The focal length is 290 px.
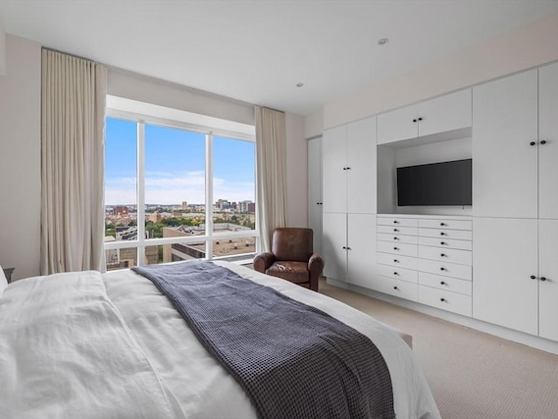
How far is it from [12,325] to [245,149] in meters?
3.95

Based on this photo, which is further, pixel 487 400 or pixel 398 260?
pixel 398 260

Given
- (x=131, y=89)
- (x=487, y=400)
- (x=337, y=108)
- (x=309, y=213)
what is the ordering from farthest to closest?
(x=309, y=213), (x=337, y=108), (x=131, y=89), (x=487, y=400)

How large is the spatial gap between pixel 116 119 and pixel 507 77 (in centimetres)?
431

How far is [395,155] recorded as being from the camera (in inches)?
155

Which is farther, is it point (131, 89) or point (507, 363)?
point (131, 89)

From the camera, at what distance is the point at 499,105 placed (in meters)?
2.66

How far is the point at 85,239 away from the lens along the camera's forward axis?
2.99 m

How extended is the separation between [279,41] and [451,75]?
181 cm

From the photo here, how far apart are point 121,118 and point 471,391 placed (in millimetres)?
4452

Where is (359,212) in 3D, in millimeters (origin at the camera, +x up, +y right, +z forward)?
(-41, 1102, 3910)

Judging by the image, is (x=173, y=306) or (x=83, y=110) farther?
(x=83, y=110)

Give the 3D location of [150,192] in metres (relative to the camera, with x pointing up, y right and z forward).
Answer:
(0.23, -1.76, 3.90)

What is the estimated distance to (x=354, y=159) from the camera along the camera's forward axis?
3969 mm

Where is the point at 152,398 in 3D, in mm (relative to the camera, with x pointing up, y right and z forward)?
(-538, -359, 810)

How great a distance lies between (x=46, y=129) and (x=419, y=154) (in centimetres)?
418

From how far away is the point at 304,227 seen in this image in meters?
5.03

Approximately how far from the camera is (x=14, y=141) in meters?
2.59

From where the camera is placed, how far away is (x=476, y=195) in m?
2.83

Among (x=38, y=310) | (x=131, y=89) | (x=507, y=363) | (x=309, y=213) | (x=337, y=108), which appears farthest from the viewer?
(x=309, y=213)

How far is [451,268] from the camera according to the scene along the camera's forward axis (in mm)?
3001

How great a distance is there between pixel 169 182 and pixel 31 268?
1.84m

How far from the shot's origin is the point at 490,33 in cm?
261
